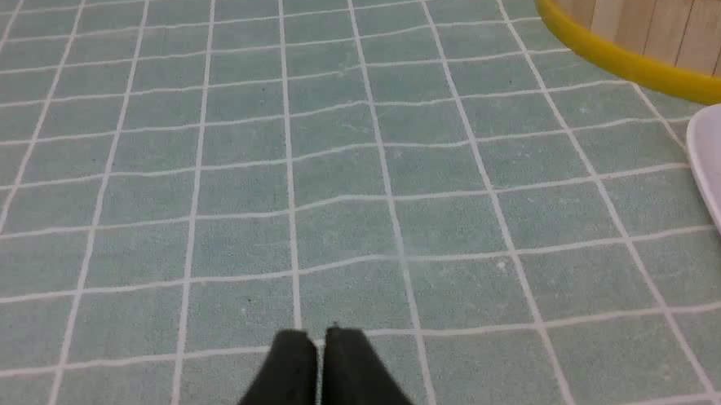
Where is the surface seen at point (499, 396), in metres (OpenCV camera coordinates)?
(0.049, 0.069, 0.268)

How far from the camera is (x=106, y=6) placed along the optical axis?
501mm

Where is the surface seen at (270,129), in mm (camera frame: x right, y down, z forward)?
(-48, -39, 389)

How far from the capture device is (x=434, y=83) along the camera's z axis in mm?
417

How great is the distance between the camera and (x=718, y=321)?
292 mm

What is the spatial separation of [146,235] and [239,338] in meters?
0.08

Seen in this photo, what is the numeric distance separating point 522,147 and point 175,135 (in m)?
0.18

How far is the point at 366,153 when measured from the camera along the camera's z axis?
0.37 metres

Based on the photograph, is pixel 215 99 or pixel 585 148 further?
pixel 215 99

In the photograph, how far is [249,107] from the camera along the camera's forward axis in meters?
0.41

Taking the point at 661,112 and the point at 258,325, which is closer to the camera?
the point at 258,325

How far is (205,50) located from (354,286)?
21.6 cm

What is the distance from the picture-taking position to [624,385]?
27.1 centimetres

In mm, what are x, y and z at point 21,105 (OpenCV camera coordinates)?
(-194, -56, 411)

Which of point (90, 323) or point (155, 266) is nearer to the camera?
point (90, 323)

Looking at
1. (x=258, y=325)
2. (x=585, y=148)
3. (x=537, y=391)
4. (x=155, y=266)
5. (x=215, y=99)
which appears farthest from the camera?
(x=215, y=99)

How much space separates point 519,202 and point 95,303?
0.631 feet

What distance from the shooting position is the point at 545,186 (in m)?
0.35

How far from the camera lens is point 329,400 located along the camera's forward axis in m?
0.10

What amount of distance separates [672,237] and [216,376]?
199 mm

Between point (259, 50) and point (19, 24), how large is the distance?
173 millimetres

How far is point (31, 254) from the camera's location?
322mm

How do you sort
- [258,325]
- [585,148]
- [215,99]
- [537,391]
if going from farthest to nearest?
[215,99] → [585,148] → [258,325] → [537,391]
